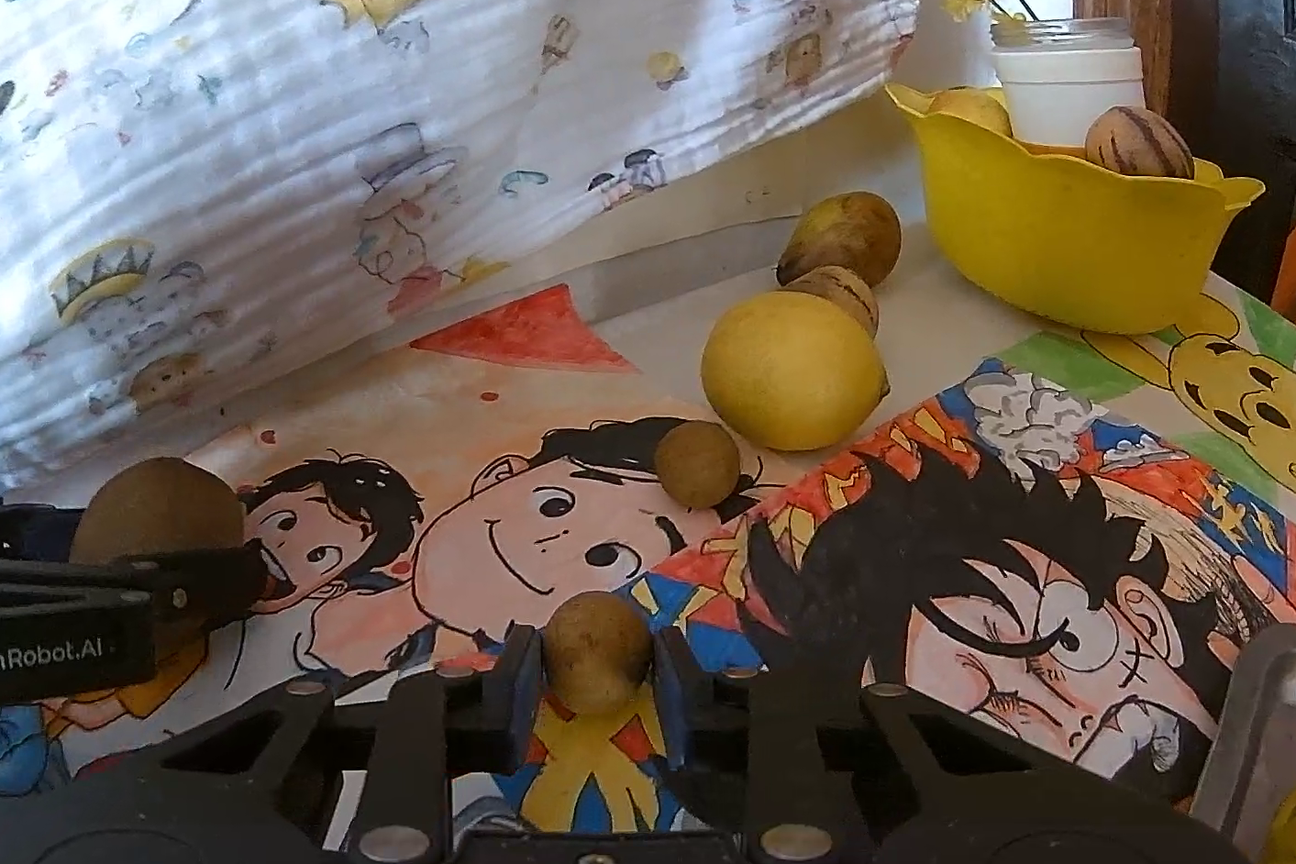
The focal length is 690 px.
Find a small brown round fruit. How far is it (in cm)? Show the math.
Position in the image: (696, 464)
Endpoints: (675, 427), (722, 501)
Size in pixels = sqrt((722 - 675)^2 + (501 - 427)^2) = 88 px
Physical size: about 2.7 cm
Distance from the camera = focal length * physical size / size in pixels = 690 * 2.7 / 88 = 21.2 cm
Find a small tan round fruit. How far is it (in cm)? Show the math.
Position in the image: (594, 651)
Endpoints: (592, 591), (603, 715)
Size in pixels = sqrt((603 - 592)^2 + (715 - 591)^2) = 124 px
Physical size: about 2.5 cm
Distance from the camera = focal length * physical size / size in pixels = 690 * 2.5 / 124 = 13.9 cm
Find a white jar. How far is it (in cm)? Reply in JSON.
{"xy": [1068, 89], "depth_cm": 21.9}
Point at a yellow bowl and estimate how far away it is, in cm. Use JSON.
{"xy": [1076, 236], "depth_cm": 23.5}
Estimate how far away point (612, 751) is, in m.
0.152
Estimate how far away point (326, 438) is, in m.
0.265
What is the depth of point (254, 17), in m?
0.150
